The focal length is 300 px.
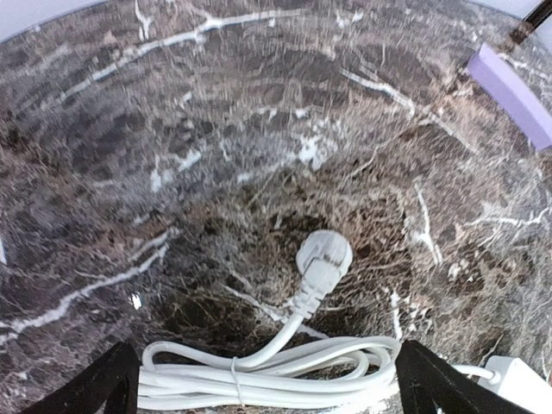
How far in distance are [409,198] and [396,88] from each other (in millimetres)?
114

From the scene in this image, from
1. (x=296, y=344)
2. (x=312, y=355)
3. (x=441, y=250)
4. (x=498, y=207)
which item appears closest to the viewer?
(x=312, y=355)

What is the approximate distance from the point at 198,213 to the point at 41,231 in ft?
0.414

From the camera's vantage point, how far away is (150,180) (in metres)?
0.200

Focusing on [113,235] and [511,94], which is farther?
[511,94]

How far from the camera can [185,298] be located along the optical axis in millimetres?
183

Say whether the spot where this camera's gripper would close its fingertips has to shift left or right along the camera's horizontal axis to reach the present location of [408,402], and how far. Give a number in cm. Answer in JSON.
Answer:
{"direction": "right", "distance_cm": 4.5}

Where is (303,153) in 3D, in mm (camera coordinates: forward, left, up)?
(222, -26, 42)

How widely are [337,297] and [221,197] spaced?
0.108 meters

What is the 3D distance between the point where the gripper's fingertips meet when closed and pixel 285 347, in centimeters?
10.0

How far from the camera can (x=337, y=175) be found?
0.221 metres

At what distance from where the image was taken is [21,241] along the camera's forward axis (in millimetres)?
172

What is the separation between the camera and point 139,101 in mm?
214

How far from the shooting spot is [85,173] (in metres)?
0.194

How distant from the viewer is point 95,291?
0.175 metres

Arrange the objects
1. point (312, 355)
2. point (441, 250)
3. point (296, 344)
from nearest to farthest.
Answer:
point (312, 355), point (296, 344), point (441, 250)

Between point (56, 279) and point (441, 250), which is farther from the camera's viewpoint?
point (441, 250)

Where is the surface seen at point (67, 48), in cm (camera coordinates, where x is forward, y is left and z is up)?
(22.0, 20.2, 16.0)

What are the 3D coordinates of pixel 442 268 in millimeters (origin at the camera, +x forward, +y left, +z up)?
(215, -145, -51)

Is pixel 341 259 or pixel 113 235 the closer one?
pixel 341 259

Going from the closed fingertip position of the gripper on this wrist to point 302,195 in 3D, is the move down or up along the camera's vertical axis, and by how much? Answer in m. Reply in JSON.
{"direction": "up", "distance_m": 0.063}

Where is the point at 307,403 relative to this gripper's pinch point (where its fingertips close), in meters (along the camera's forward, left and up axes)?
(0.050, -0.020, -0.057)

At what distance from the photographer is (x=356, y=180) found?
0.730 feet

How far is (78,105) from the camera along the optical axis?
0.677 ft

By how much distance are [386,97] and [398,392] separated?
0.248 metres

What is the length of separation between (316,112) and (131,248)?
6.94 inches

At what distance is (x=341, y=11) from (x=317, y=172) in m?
0.208
